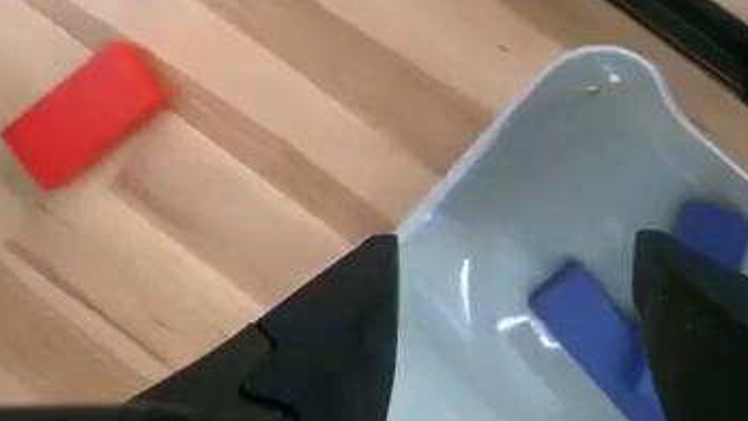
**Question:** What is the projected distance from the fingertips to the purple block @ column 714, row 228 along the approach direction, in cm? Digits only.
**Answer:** 15.2

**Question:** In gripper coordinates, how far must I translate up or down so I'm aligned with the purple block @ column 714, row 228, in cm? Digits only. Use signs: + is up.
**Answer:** -7.4

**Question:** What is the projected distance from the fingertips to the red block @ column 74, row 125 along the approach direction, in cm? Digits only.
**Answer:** 16.8

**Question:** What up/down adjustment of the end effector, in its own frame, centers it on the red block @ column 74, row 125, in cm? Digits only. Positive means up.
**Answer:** -3.6

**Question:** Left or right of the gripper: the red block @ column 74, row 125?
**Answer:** left

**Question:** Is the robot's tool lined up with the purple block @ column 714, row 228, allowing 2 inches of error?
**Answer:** Nope.

